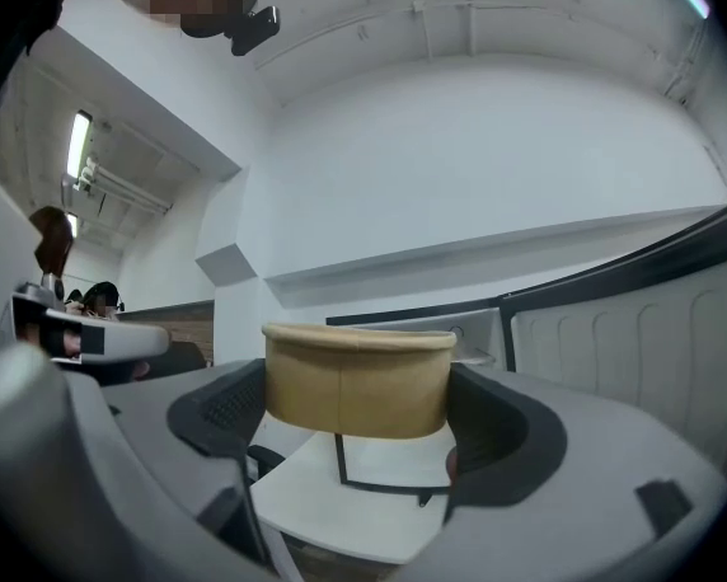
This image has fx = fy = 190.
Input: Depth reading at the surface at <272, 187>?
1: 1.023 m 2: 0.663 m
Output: 1
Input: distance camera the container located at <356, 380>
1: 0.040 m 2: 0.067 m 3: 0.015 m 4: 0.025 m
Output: 2
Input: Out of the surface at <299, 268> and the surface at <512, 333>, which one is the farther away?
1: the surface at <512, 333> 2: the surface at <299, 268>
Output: 2
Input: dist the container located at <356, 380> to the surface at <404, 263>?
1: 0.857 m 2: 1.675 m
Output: 1
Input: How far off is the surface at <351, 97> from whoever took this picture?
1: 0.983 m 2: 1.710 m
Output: 1
